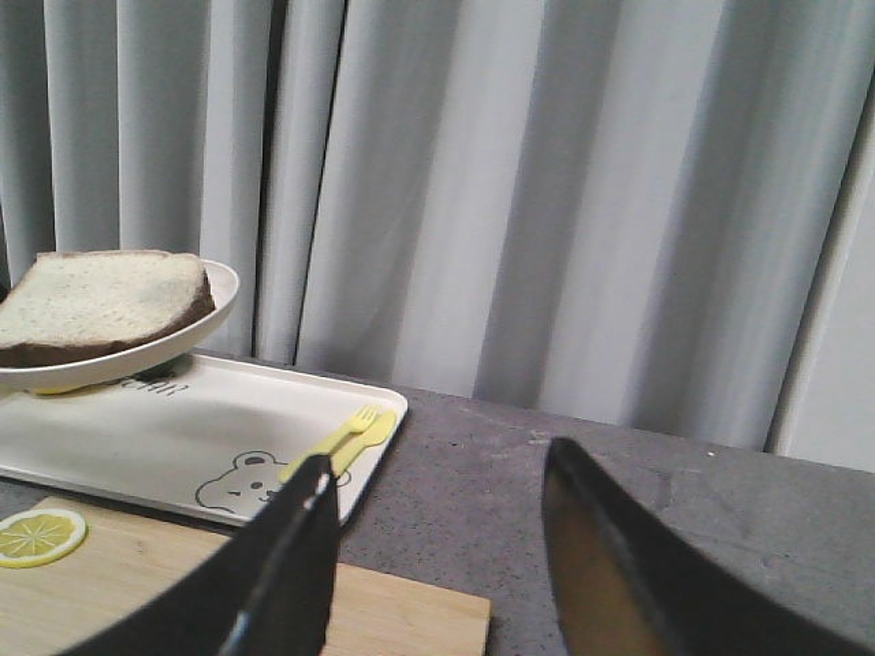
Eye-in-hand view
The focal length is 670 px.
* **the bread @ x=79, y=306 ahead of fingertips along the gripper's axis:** 334 mm
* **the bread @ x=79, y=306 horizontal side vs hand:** left
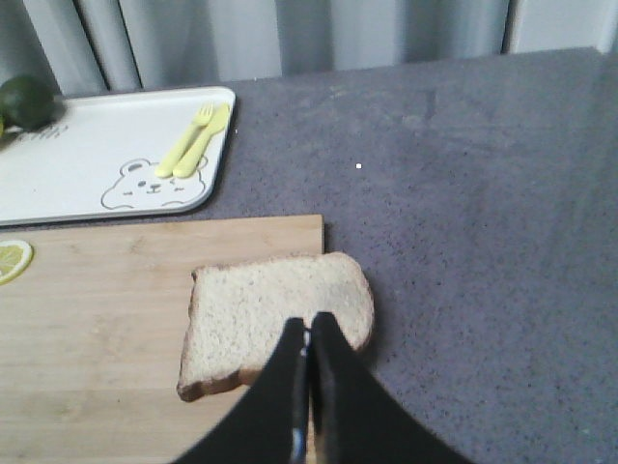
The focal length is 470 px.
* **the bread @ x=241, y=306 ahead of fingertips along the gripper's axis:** 212 mm
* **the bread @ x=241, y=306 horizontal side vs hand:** left
